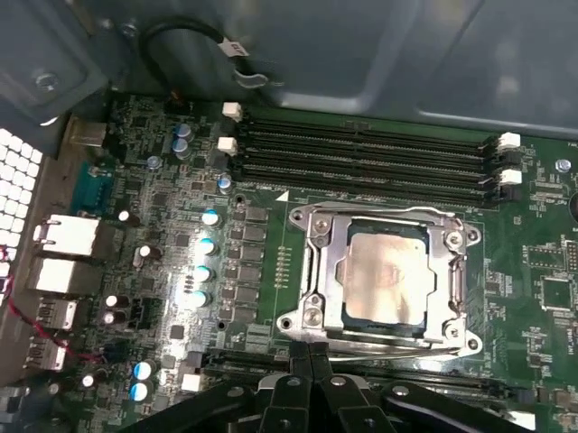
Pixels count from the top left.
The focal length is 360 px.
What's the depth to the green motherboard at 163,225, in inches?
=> 7.4 in
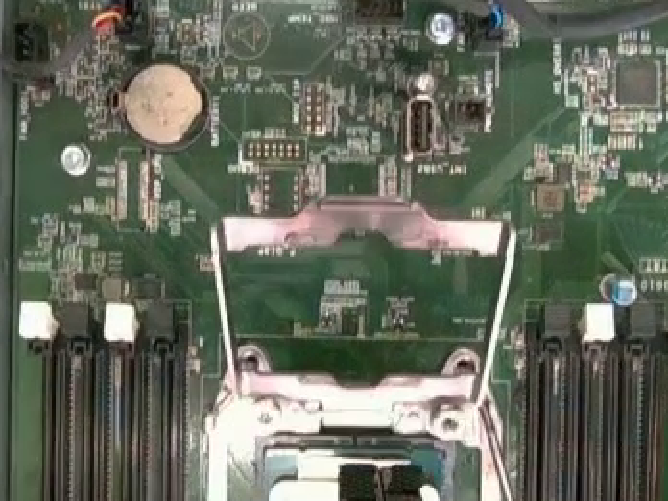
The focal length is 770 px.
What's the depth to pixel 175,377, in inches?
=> 7.8 in
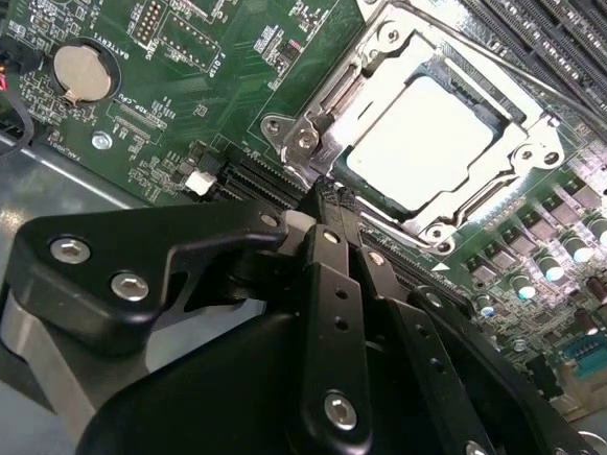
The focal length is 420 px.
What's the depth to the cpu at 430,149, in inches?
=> 6.1 in
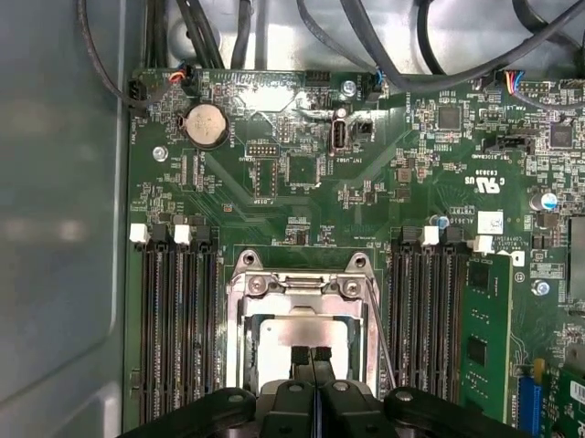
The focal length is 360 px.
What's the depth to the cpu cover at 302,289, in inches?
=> 6.9 in
